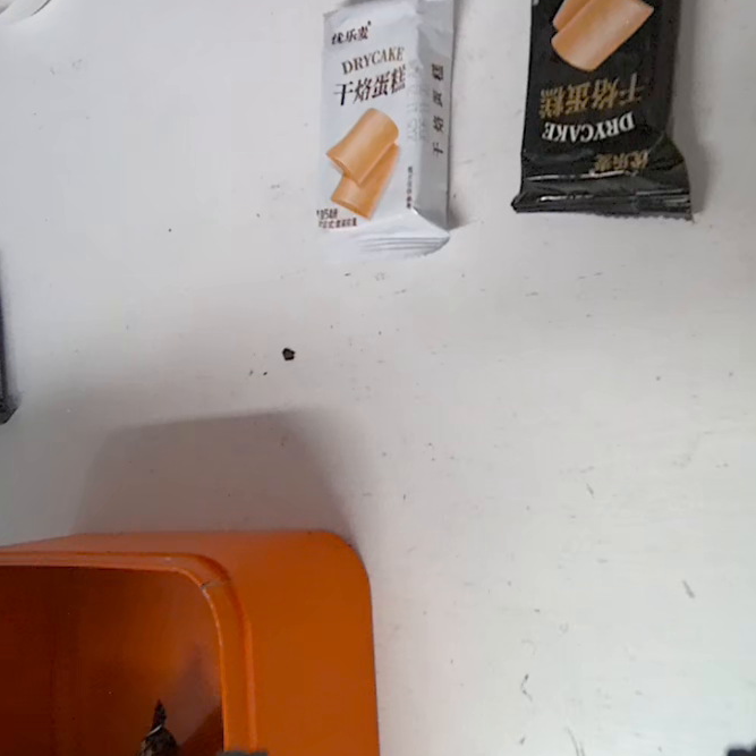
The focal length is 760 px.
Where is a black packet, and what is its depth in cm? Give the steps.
Position in the image: (602, 159)
Edge pixels: (531, 48), (676, 57)
Size in pixels = √((676 − 531)² + (57 − 48)²) = 145 px
Real size ≈ 4.2 cm
Distance = focal length × real size / size in pixels = 760 × 4.2 / 145 = 22.0 cm
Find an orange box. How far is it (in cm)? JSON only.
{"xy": [58, 631], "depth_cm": 33.4}
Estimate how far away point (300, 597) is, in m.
0.228
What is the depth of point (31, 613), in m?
0.328
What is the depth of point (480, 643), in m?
0.233
